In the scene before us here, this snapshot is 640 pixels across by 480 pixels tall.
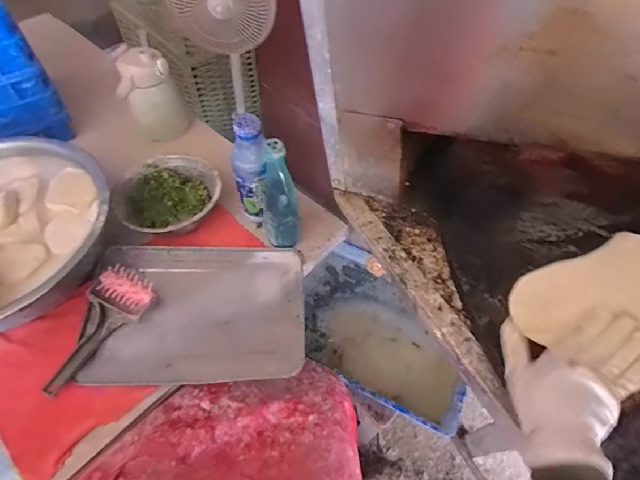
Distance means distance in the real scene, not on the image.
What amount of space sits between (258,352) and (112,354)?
220 millimetres

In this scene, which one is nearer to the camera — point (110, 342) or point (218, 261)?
point (110, 342)

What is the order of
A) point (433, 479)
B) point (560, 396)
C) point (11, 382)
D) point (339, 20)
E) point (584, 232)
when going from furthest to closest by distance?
point (433, 479)
point (11, 382)
point (584, 232)
point (339, 20)
point (560, 396)

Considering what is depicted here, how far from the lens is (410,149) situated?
563mm

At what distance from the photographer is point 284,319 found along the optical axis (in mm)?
609

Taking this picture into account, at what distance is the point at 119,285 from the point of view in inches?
23.36

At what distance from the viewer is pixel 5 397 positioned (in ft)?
1.754

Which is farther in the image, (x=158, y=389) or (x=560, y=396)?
(x=158, y=389)

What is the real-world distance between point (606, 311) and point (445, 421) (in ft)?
1.495

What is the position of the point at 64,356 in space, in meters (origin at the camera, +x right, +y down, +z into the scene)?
(-0.376, 0.171, 0.562)

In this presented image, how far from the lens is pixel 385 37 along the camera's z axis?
17.33 inches

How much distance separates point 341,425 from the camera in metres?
0.596

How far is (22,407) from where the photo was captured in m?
0.531

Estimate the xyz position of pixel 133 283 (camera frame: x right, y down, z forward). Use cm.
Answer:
(-29.5, 6.9, 60.3)

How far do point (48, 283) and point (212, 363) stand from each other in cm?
25.3

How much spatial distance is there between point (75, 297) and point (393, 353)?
667 mm

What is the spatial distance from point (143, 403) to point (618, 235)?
2.222 feet

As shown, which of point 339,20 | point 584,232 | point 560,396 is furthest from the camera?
point 584,232

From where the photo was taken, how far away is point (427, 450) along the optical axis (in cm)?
119.7

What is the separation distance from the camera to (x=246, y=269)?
0.667 m

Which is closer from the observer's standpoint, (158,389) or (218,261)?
(158,389)

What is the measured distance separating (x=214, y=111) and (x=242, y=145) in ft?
3.247

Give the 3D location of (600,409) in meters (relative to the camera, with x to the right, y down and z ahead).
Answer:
(0.267, 0.161, 0.363)
